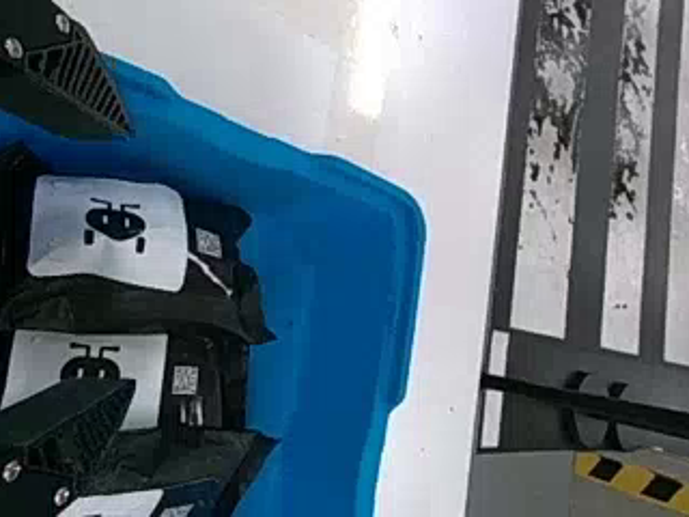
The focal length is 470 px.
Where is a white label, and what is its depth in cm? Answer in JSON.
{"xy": [106, 231], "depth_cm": 20.0}
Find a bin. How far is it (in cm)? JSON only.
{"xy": [332, 242], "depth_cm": 30.2}
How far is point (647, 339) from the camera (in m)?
2.403
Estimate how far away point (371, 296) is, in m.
0.278
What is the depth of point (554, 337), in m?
1.910
